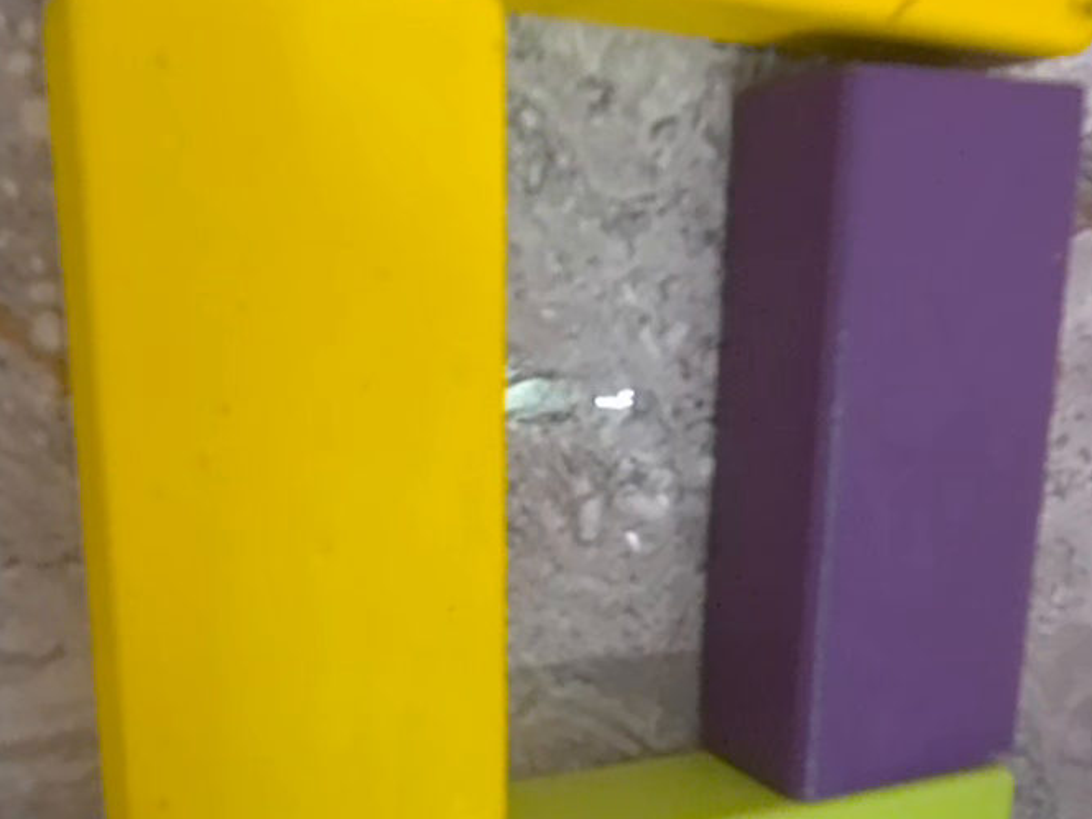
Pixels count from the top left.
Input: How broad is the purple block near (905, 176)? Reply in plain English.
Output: From the image, the width of the purple block near (905, 176) is estimated at 3.1 centimetres.
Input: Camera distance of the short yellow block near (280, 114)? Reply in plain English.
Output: The photo places the short yellow block near (280, 114) at a depth of 7.3 centimetres.
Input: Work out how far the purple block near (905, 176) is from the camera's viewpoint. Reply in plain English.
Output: The camera is separated from the purple block near (905, 176) by 9.3 centimetres.
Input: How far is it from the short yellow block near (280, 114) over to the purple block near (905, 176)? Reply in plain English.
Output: Straight-line distance, the short yellow block near (280, 114) to the purple block near (905, 176): 5.5 centimetres.
